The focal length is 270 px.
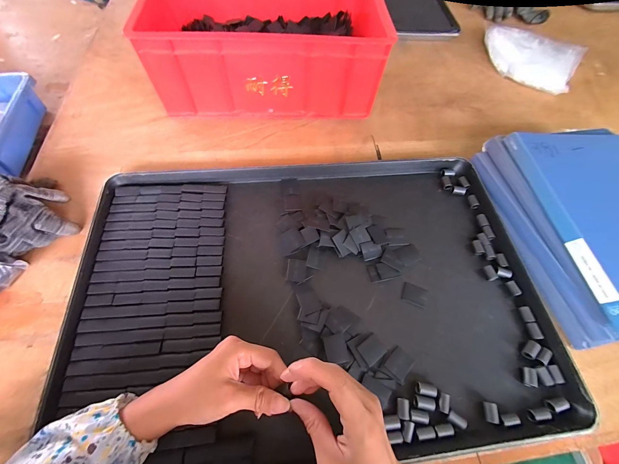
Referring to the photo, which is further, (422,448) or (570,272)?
(570,272)

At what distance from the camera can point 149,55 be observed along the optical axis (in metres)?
0.411

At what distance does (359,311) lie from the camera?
361 mm

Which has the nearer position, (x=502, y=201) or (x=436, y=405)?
(x=436, y=405)

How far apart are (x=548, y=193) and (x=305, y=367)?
16.36 inches

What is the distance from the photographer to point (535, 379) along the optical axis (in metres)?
0.323

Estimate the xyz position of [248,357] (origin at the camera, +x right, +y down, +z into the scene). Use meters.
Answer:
(-0.060, 0.124, 0.268)

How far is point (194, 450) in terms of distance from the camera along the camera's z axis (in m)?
0.277

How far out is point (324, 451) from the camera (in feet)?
0.760

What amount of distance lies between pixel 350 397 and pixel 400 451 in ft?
0.454

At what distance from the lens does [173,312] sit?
1.101 ft

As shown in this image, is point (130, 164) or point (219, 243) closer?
point (219, 243)

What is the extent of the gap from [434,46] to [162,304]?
819 mm

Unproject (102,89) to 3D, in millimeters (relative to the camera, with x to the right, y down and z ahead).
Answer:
(-412, -284, 544)

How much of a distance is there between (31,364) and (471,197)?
24.98 inches

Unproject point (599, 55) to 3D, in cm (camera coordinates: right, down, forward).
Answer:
(71.5, -43.5, 67.1)

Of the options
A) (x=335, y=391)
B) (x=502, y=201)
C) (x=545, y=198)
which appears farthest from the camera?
(x=502, y=201)

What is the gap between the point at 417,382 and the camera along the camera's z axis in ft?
1.048

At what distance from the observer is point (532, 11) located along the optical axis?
0.736m

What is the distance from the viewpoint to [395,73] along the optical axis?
0.618 meters

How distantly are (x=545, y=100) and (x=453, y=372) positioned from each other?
0.611 m

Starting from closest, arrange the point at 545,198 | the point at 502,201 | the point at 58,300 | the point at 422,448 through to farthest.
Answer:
the point at 422,448 < the point at 58,300 < the point at 545,198 < the point at 502,201

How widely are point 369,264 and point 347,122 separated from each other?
0.296m
